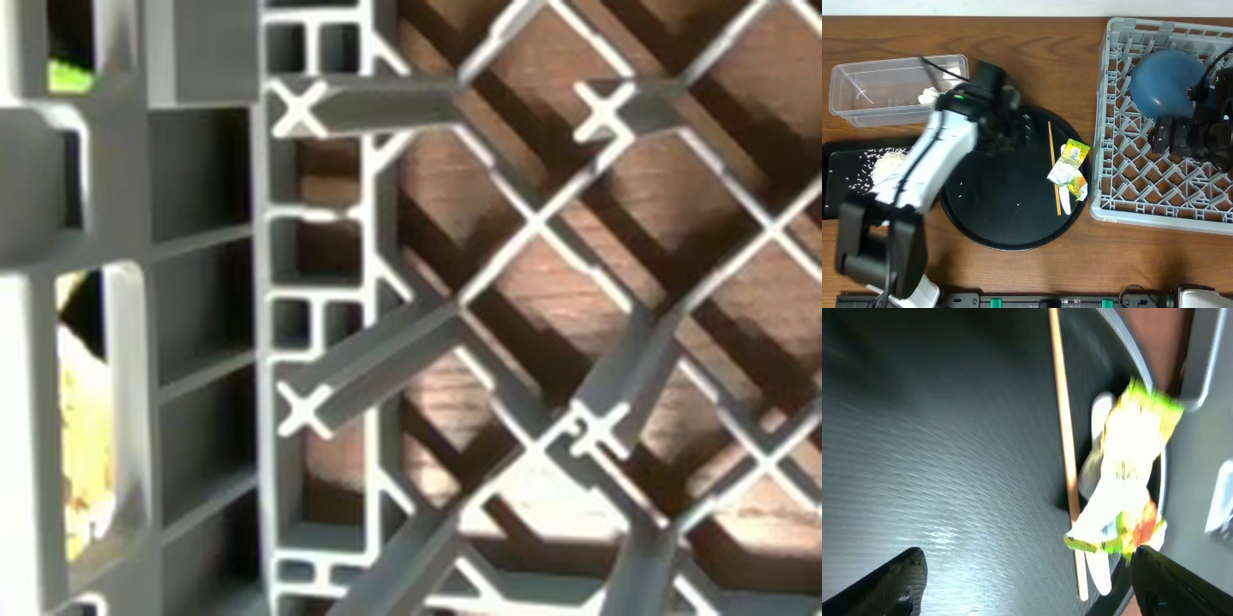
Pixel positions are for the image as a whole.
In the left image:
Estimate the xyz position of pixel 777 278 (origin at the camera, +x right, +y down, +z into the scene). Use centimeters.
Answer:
(8.8, -0.7, 27.2)

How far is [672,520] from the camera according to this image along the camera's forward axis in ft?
0.944

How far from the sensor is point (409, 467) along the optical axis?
31.4cm

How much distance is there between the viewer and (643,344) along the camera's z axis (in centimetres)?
23.9

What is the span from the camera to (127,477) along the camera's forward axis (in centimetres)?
26.2

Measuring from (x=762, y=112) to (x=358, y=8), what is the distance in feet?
0.324

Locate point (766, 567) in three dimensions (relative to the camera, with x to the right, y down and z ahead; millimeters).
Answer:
(89, 65, 287)

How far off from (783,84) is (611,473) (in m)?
0.105

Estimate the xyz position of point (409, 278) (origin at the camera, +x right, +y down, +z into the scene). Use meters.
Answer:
(0.001, -0.007, 0.294)

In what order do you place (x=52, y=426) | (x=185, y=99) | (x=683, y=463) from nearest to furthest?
(x=52, y=426) < (x=185, y=99) < (x=683, y=463)

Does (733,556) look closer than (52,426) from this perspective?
No

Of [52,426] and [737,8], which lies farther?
[737,8]

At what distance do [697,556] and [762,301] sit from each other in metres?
0.068

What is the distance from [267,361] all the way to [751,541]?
0.128 m

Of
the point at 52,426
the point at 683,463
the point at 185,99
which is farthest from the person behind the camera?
the point at 683,463

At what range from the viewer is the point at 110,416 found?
28.2cm

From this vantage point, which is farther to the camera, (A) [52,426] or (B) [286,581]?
(B) [286,581]

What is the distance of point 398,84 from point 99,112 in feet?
0.193

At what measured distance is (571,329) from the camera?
0.959 ft

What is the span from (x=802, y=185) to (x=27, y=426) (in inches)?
6.79

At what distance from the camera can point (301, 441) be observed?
318 mm

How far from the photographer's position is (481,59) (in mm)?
275

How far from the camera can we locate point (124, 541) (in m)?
0.260
